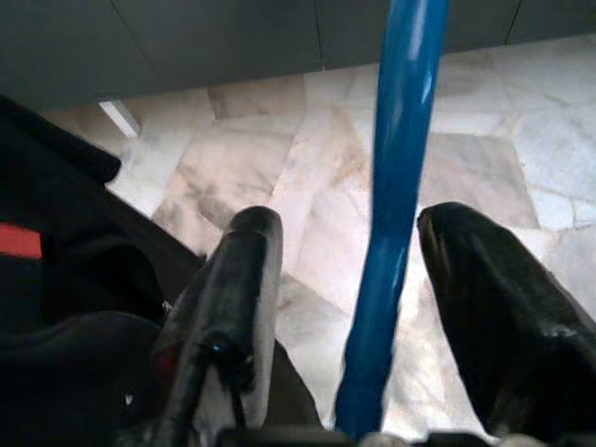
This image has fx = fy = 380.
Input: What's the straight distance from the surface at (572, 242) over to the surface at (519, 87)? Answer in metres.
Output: Somewhere around 0.449 m.
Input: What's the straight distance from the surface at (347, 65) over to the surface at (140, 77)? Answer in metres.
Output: Somewhere around 0.478 m.
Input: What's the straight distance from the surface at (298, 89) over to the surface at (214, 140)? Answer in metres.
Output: Somewhere around 0.294 m.
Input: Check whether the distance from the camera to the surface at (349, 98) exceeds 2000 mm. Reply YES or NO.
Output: NO
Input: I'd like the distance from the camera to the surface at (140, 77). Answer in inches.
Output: I'd say 34.1 in.
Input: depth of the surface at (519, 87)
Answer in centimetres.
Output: I'd estimate 99.4 cm.
